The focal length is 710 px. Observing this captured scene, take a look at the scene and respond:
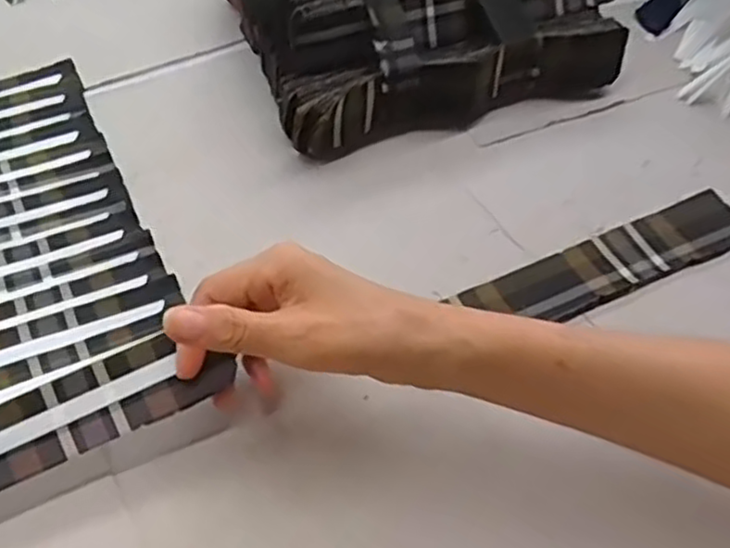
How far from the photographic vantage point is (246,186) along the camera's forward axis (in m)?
0.480

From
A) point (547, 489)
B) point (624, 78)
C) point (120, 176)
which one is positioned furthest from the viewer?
point (624, 78)

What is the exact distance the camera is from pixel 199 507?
350 millimetres

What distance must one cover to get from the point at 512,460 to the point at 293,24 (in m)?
0.308

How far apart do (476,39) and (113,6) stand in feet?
0.955

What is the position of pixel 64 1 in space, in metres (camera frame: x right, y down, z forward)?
(-0.248, -0.225, 0.553)

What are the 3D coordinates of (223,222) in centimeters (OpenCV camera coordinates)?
(-9.3, -3.4, 45.6)

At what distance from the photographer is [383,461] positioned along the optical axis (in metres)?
0.393

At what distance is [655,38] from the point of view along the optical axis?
0.642m

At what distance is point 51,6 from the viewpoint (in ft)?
1.799

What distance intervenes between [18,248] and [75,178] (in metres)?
0.065

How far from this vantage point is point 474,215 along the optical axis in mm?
504

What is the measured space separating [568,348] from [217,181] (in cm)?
25.1

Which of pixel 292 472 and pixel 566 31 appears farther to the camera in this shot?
pixel 566 31

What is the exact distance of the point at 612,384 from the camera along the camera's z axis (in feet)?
1.144

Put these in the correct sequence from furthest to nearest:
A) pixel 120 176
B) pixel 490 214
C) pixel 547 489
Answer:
pixel 490 214, pixel 120 176, pixel 547 489

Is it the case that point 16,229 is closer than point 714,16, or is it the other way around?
point 16,229

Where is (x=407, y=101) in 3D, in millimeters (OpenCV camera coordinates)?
(26, -121, 511)

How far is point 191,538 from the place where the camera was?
13.48 inches

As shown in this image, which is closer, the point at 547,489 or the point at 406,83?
the point at 547,489

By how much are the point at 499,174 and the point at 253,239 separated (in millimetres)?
183

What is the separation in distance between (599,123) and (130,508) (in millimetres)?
429

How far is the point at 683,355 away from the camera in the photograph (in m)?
0.350
